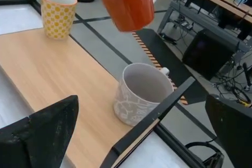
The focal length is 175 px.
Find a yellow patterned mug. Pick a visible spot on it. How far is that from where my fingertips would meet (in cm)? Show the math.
Where the fingertips would meet: at (141, 101), depth ≈ 10.9 cm
Yellow patterned mug: at (57, 6), depth ≈ 39.8 cm
Ahead = object depth − fingertip depth = 39.8 − 10.9 = 28.9 cm
Right of the fingertips ≈ -16.3 cm
Down from the fingertips ≈ -16.8 cm
Total distance = √(ahead² + right² + down²) = √(28.9² + (-16.3)² + (-16.8)²) = 37.2 cm
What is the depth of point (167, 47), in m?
2.555
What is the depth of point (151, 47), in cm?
240.6
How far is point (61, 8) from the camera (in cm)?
40.3
